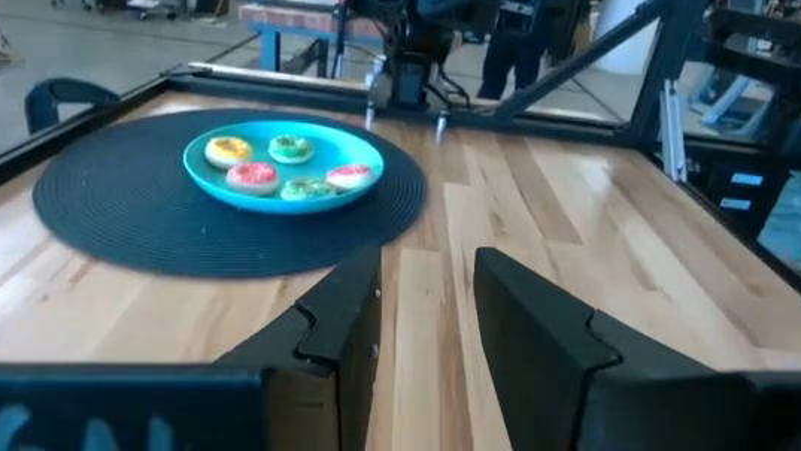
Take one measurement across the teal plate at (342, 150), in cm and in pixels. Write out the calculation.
Real span ~ 19.5 cm
Opposite edges: (185, 168), (382, 168)
Apparent span = 382 - 185 = 197 px
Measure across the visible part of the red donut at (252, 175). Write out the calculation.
Real span ~ 4.7 cm
Opposite edges: (227, 178), (278, 178)
Apparent span = 278 - 227 = 51 px
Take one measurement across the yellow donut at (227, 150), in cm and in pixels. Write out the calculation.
Real span ~ 4.5 cm
Opposite edges: (206, 153), (251, 153)
Apparent span = 251 - 206 = 45 px
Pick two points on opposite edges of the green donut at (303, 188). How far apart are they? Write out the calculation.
Real span ~ 4.8 cm
Opposite edges: (282, 188), (334, 188)
Apparent span = 334 - 282 = 52 px
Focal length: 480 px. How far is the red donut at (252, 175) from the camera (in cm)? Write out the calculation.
Depth = focal length * real span / apparent span = 480 * 4.7 / 51 = 44.2 cm
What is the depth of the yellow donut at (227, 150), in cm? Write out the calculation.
Depth = focal length * real span / apparent span = 480 * 4.5 / 45 = 48.0 cm
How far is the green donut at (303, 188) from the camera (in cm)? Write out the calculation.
Depth = focal length * real span / apparent span = 480 * 4.8 / 52 = 44.3 cm
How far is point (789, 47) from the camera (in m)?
0.717
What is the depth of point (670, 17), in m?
0.659
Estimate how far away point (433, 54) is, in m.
0.708
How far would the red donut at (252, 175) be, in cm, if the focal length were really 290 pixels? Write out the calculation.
Depth = focal length * real span / apparent span = 290 * 4.7 / 51 = 26.7 cm
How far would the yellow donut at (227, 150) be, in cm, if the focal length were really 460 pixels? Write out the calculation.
Depth = focal length * real span / apparent span = 460 * 4.5 / 45 = 46.0 cm
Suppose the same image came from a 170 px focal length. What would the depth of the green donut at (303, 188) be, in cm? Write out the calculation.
Depth = focal length * real span / apparent span = 170 * 4.8 / 52 = 15.7 cm
